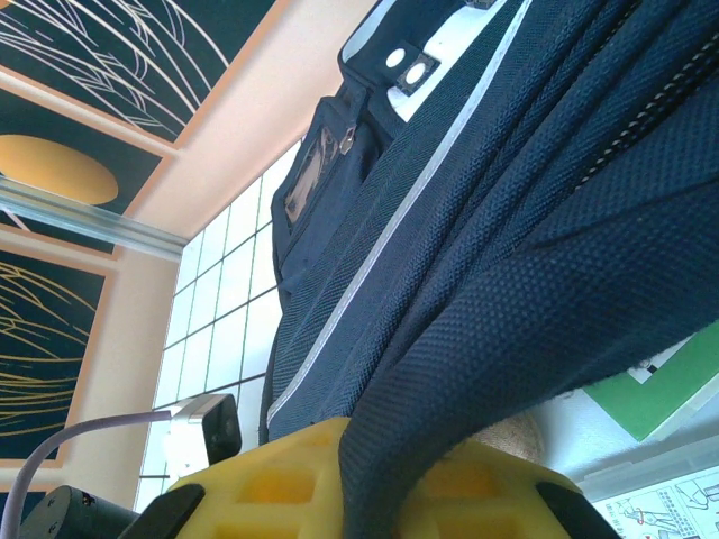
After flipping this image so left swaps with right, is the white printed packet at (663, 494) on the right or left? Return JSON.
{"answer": "left"}

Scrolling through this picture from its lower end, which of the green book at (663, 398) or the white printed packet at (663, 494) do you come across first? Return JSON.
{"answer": "the white printed packet"}

